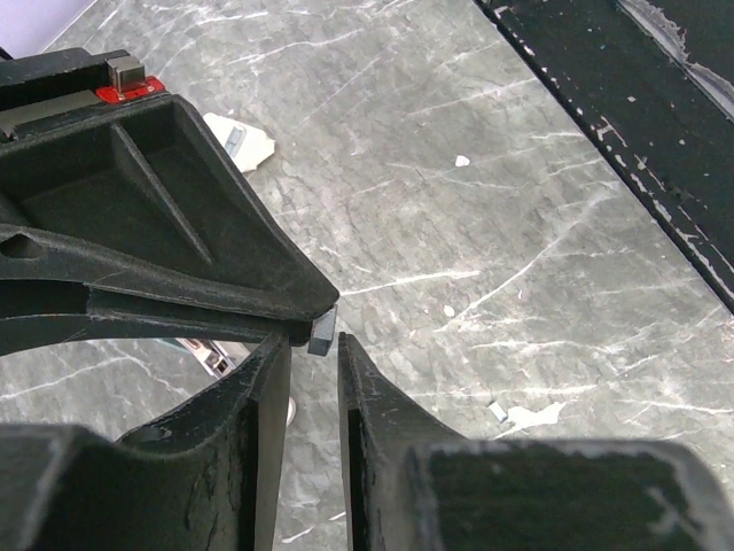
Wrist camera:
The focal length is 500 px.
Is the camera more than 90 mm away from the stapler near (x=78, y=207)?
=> Yes
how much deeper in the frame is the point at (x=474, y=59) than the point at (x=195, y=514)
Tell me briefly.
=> That's about 316 mm.
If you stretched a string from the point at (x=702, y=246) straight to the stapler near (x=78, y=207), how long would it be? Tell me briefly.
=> Straight line: 318 mm.
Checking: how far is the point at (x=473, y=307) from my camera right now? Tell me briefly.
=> The camera is 334 mm from the point at (x=473, y=307).
